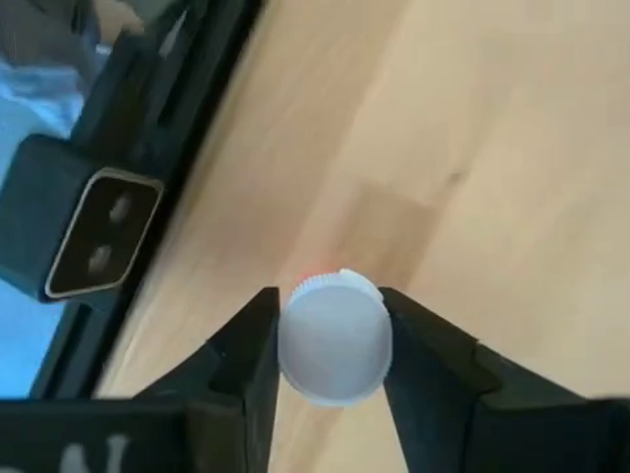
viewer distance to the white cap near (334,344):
9 cm
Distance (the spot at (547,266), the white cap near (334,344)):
11 cm
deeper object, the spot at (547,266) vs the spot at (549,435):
The spot at (547,266)
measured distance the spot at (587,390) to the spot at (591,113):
10 cm
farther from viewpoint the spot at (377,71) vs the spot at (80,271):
The spot at (377,71)
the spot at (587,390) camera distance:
16 cm
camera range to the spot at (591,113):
16 cm
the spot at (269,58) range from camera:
16 cm
